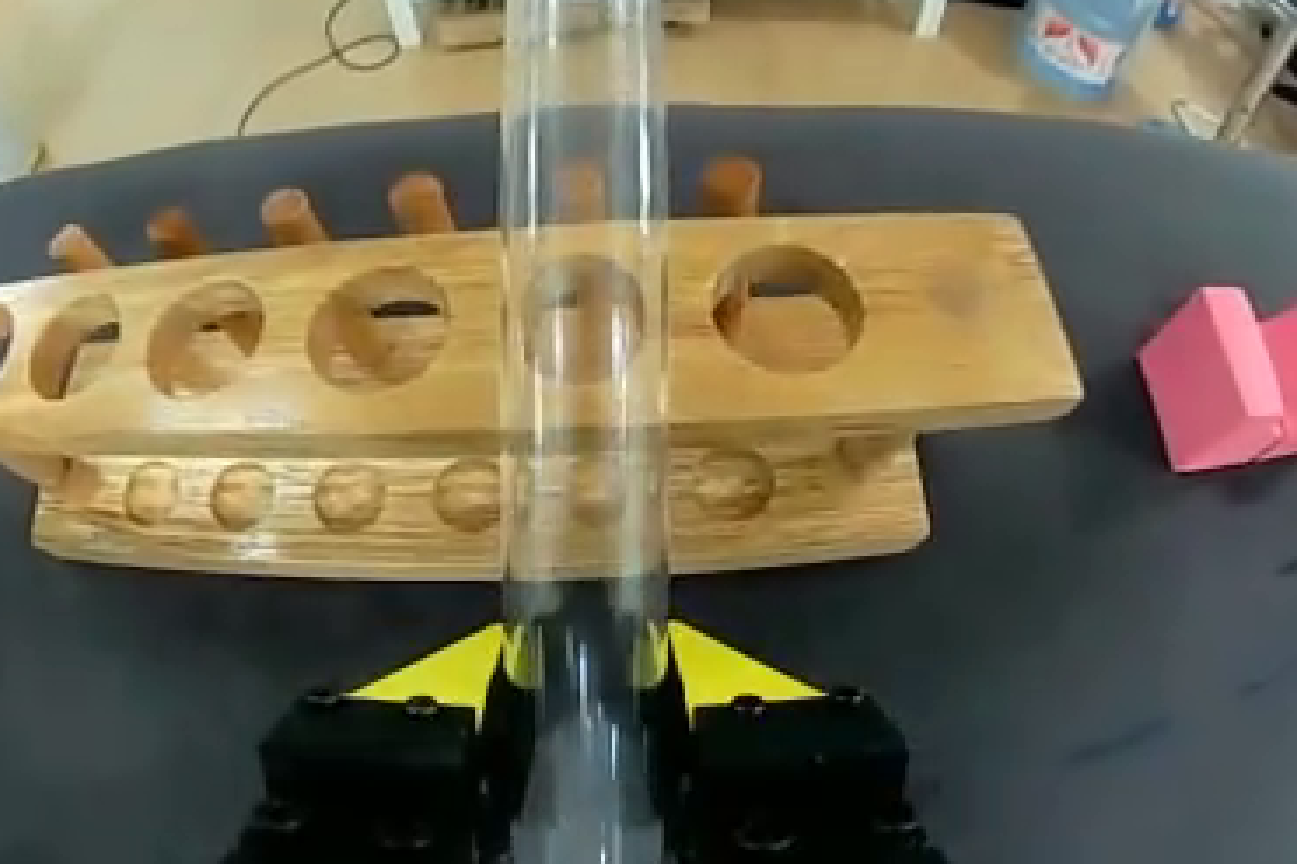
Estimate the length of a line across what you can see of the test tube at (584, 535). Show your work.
True size ≈ 2.1 cm
Edge pixels: (501, 535), (665, 535)
Apparent size = 665 - 501 = 164 px
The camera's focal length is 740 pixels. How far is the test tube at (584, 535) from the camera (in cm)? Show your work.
Depth = focal length · true size / apparent size = 740 · 2.1 / 164 = 9.5 cm
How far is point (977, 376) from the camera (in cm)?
9.6
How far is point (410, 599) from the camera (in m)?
0.168
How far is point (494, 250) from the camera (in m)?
0.111
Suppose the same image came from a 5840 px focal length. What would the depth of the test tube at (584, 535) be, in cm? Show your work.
Depth = focal length · true size / apparent size = 5840 · 2.1 / 164 = 74.8 cm
